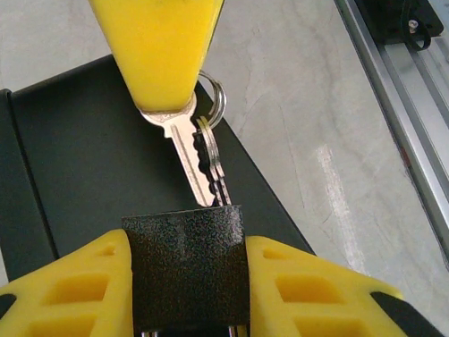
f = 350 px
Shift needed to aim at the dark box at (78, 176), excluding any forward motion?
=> Left by 0.039 m, up by 0.004 m
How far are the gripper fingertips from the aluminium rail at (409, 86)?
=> 0.329 m
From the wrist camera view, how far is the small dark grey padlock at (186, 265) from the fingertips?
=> 0.009 m
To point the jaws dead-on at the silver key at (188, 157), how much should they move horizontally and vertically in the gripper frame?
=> Left by 0.001 m, up by 0.022 m
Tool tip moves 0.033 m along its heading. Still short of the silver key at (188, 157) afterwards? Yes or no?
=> No
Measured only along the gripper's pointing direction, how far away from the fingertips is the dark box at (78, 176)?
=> 0.032 m
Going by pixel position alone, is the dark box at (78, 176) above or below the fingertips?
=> Above
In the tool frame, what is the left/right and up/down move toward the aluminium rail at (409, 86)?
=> Right by 0.211 m, down by 0.042 m
